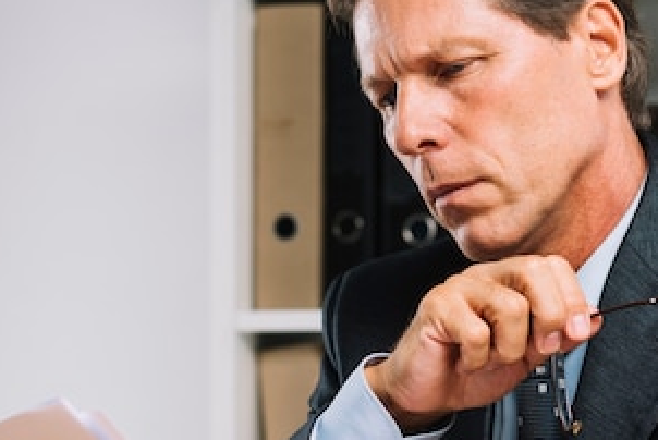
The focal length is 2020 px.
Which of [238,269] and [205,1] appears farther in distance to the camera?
[205,1]

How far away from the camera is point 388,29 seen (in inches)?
66.9

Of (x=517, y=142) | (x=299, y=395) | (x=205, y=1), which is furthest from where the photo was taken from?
(x=205, y=1)

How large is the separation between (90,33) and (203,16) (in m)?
0.20

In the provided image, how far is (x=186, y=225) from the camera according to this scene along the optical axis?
3156mm

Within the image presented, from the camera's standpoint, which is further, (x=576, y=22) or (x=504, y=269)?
(x=576, y=22)

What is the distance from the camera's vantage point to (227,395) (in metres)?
2.66

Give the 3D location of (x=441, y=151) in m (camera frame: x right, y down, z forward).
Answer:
(0.09, -0.06, 1.68)

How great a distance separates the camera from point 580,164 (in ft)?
5.74

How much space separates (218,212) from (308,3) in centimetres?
31

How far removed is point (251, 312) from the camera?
2.66 metres

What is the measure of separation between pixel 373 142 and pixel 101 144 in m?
0.69

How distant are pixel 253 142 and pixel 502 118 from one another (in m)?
1.06

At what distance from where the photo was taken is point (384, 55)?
1706 millimetres

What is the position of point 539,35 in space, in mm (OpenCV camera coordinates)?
(181, -158, 1746)

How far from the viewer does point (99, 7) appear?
10.6ft

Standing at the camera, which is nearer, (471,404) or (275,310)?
(471,404)

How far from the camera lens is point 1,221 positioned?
3.26m

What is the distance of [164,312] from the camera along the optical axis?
3155mm

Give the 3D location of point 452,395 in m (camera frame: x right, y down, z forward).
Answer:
(0.09, 0.13, 1.45)

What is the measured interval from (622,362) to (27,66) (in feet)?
6.17

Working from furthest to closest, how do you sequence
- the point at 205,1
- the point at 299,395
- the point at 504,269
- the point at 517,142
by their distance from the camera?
the point at 205,1, the point at 299,395, the point at 517,142, the point at 504,269

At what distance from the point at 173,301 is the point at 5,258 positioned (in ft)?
0.99
